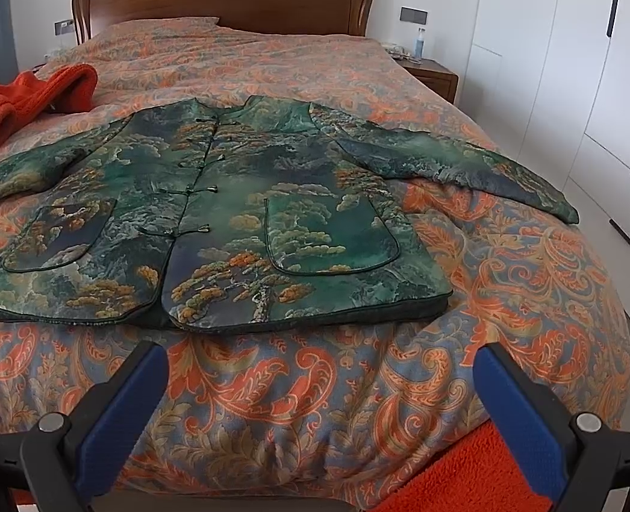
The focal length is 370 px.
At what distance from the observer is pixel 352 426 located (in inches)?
11.19

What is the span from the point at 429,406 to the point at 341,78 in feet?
3.22

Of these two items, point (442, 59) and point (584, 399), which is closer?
point (584, 399)

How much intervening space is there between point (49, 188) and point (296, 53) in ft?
3.84

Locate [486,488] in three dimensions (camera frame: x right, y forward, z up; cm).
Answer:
(13.5, 23.0, -19.0)

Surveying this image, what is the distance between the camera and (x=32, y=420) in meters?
0.25

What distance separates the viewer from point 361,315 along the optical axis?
0.33 m

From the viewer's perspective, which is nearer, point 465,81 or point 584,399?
point 584,399

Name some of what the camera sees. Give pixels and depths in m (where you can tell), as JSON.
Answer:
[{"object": "bed", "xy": [267, 396], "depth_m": 0.294}, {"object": "jacket", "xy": [230, 203], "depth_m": 0.439}, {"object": "wardrobe", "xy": [628, 58]}, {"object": "heaped orange garment", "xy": [8, 106]}]

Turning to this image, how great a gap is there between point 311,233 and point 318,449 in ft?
0.74

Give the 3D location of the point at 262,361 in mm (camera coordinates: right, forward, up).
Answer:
(-46, 314, -93)

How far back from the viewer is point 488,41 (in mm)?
1799

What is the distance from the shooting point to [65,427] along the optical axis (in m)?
0.07

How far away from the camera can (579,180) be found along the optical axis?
1.25m

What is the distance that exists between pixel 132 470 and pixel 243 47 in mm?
1576

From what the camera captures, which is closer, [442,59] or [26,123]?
[26,123]

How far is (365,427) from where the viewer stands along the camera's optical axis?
0.28m

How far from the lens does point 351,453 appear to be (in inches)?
11.10
